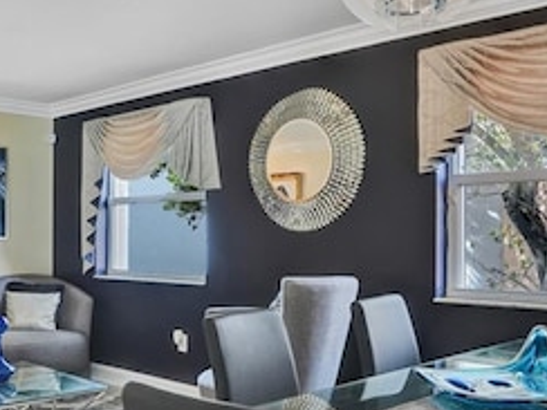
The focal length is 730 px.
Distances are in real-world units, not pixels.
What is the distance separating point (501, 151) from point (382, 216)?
67 cm

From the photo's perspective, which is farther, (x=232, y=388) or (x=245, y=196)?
(x=245, y=196)

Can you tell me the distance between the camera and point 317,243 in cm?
434

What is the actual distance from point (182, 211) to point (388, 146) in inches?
69.4

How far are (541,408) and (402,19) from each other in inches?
46.7

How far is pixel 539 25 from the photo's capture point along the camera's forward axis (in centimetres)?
358

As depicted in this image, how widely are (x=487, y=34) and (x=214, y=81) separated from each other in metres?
1.84

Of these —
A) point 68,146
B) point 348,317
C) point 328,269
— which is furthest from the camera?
point 68,146

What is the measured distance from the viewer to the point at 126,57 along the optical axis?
4589mm

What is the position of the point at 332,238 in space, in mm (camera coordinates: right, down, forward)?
(322, 200, 4272)

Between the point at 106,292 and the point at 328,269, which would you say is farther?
the point at 106,292

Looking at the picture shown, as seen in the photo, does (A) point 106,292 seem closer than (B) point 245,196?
No

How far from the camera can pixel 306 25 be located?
4068 mm

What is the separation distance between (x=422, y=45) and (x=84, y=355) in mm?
3294

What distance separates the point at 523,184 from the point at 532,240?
0.27 meters

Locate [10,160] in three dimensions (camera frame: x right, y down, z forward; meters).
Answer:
(-2.19, -0.37, 5.90)

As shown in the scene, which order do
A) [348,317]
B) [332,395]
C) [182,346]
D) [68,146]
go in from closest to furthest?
1. [332,395]
2. [348,317]
3. [182,346]
4. [68,146]

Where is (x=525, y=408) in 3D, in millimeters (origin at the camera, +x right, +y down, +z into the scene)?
(687, 570, 2111)

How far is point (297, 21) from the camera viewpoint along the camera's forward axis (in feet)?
13.0

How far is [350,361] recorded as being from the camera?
13.5ft

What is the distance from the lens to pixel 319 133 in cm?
438

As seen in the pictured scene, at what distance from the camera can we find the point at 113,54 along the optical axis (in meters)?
4.52

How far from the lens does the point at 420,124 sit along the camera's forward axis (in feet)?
12.6
